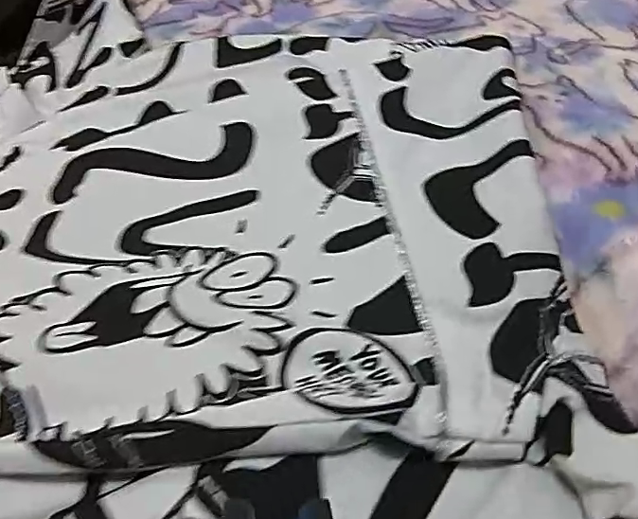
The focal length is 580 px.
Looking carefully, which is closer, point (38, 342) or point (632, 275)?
point (632, 275)

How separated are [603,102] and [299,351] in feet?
0.71

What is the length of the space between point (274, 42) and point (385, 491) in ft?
1.01

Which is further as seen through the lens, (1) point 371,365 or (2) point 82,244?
(2) point 82,244

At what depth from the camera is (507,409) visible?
6.17 inches

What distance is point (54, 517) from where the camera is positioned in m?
0.17

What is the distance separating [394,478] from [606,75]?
0.871 feet

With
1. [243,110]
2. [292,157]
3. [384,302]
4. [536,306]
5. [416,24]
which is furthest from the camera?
[416,24]

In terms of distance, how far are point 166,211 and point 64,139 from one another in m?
0.13

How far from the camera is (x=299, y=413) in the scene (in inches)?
6.80

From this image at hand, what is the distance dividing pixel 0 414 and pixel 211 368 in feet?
0.28

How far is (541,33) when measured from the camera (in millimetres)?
336

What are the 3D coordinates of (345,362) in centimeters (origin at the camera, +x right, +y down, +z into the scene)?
(0.9, 3.4, 19.1)

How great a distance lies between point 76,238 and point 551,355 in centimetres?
21.5

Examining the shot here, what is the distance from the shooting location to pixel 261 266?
0.770 ft

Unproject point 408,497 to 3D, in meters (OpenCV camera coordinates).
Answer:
(0.027, 0.068, 0.157)

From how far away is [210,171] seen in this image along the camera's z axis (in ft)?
0.94

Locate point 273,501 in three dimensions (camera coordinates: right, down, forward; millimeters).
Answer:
(-13, 71, 161)

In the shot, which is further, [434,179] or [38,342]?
[434,179]

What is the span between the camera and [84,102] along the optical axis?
0.37m

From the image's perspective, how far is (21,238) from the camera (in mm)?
267

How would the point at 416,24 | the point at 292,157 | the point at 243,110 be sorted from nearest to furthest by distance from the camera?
the point at 292,157 → the point at 243,110 → the point at 416,24

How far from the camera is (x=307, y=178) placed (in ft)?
0.87
